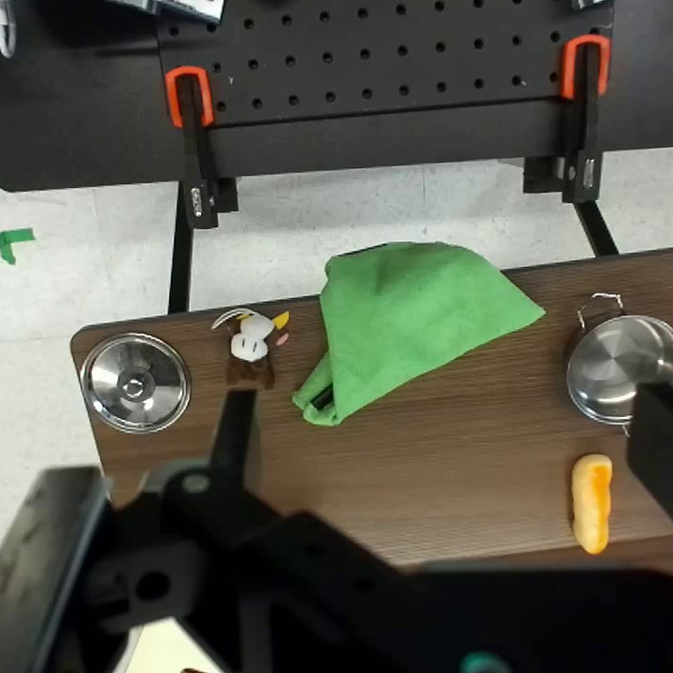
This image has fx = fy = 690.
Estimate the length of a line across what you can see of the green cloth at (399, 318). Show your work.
Physical span ~ 12.8 cm
Edge pixels: (363, 249), (427, 372)
Span in the image = sqrt((427 - 363)**2 + (372 - 249)**2) = 139 px
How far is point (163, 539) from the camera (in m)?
0.11
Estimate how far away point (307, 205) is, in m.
1.34
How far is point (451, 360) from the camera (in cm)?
60.4
